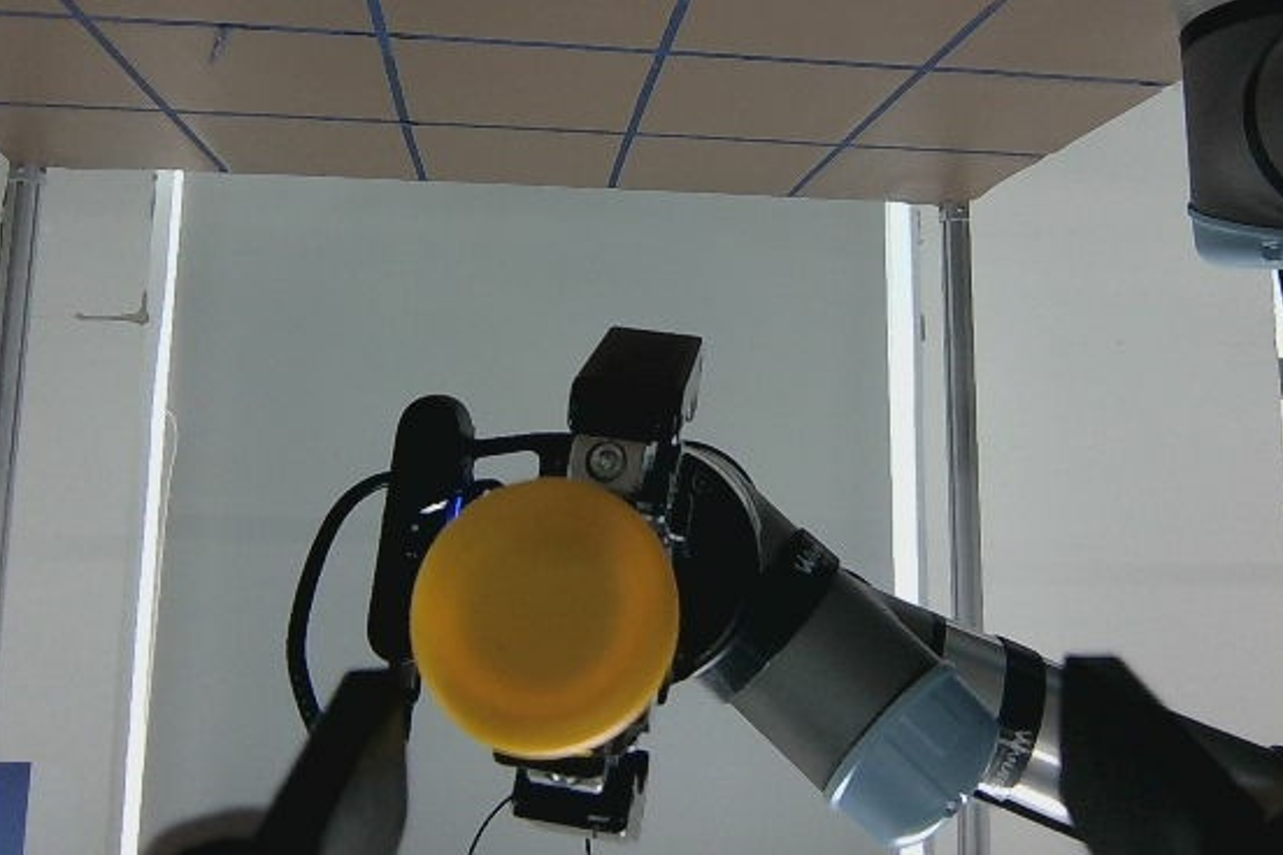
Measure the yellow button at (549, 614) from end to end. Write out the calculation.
Physical span ≈ 4.1 cm
Edges: (445, 705), (649, 529)
Apparent span = √((649 - 445)² + (705 - 529)²) = 269 px
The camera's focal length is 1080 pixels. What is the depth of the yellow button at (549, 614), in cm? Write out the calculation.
Distance from the camera = focal length · physical span / apparent span = 1080 · 4.1 / 269 = 16.5 cm
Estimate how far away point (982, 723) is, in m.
0.453
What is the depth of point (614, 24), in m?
0.884
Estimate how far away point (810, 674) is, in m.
0.433
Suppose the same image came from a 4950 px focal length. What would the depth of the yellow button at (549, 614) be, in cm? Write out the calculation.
Distance from the camera = focal length · physical span / apparent span = 4950 · 4.1 / 269 = 75.4 cm
